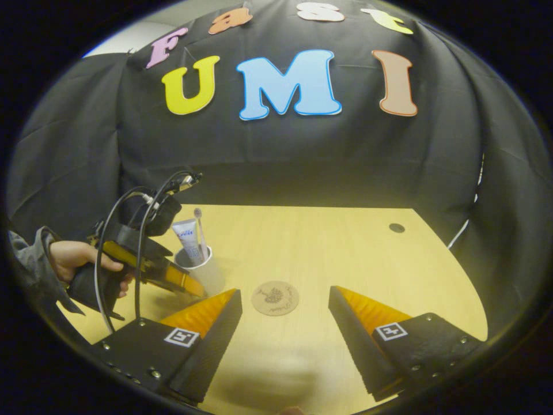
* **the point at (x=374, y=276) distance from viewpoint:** 327 millimeters
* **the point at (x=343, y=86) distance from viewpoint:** 419 millimeters
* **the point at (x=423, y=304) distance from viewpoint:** 223 millimeters
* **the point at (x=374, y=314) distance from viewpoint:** 87 millimeters
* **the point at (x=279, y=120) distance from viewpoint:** 552 millimeters
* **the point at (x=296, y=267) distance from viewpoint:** 385 millimeters
